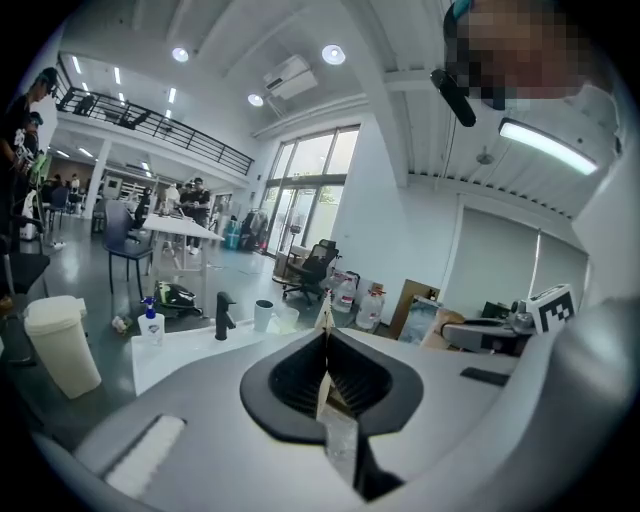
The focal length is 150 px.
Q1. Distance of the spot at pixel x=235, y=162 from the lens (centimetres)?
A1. Depth: 464 cm.

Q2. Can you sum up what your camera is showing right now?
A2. A fisheye view past a gripper shows a large, high-ceilinged room with a counter and black faucet, a white bin, chairs, tables and several people in the background.

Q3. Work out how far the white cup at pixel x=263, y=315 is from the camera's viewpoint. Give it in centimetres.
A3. Maybe 56 cm.

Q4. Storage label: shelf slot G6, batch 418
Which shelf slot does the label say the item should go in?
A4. Slot G6

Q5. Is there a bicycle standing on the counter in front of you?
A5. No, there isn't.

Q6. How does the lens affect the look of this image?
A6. It gives a wide fisheye view with curved lines and dark corners.

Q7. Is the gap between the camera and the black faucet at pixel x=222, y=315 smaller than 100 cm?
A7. Yes

